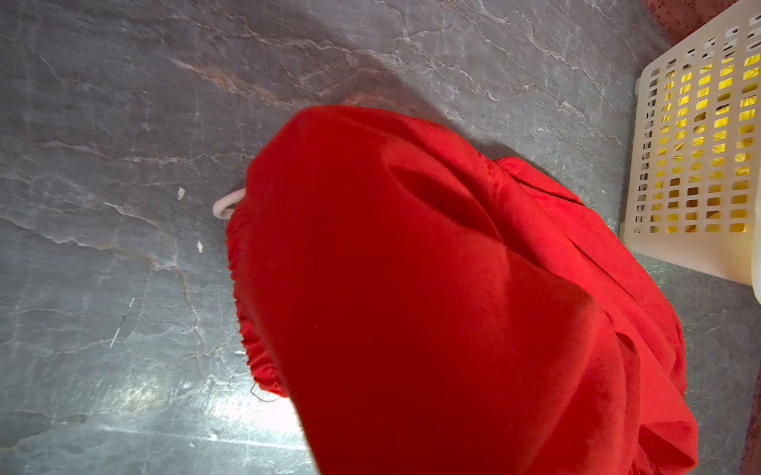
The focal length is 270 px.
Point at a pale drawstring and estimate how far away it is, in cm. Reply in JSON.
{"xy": [223, 211], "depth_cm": 15.6}
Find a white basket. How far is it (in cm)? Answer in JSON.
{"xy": [691, 223], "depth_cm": 24.6}
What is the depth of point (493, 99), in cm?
22.9
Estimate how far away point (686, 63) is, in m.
0.26
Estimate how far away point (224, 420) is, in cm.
15.9
